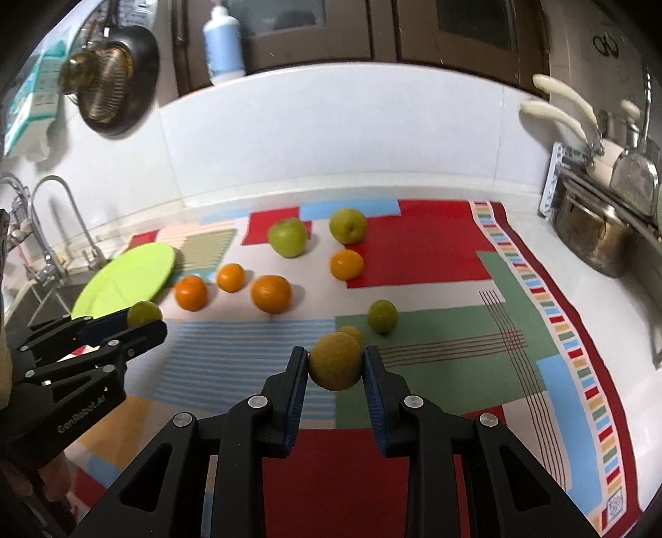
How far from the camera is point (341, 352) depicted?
0.355 feet

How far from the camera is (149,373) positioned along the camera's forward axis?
0.647ft

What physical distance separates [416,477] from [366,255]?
0.918ft

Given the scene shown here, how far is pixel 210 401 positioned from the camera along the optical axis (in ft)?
0.589

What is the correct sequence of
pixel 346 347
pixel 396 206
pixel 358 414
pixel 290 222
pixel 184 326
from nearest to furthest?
pixel 346 347
pixel 358 414
pixel 184 326
pixel 290 222
pixel 396 206

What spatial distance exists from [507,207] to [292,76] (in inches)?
17.38

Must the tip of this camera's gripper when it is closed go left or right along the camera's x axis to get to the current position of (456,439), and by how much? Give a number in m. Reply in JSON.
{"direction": "right", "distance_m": 0.035}

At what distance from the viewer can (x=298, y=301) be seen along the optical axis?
0.263 metres

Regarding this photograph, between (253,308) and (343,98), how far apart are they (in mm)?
321

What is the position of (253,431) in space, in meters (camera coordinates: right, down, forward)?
(-0.023, 0.041, 0.061)

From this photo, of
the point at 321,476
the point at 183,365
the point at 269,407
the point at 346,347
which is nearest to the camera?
the point at 269,407

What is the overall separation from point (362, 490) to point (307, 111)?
443 mm

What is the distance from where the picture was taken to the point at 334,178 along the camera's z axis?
1.290ft

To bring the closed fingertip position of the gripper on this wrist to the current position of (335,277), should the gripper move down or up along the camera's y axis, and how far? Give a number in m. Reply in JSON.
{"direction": "up", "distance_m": 0.045}

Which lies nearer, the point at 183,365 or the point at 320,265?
the point at 183,365

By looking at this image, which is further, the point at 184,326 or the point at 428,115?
the point at 428,115

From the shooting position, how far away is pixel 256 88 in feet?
0.942

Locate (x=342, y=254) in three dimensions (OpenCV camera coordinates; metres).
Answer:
(0.009, -0.033, 0.271)

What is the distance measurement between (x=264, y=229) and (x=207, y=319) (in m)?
0.179

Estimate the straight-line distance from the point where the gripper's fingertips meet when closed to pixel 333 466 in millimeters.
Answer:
87

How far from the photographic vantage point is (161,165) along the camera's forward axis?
1.161 ft

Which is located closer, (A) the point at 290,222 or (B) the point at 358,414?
(B) the point at 358,414

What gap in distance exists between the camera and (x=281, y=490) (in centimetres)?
12.7

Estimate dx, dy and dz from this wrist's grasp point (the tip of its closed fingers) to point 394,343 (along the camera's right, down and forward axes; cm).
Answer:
(5.1, 1.5, 8.6)

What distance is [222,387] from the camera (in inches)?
7.49

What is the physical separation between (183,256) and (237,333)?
0.207 meters

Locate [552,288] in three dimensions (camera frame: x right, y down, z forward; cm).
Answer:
(28.3, 0.5, 24.2)
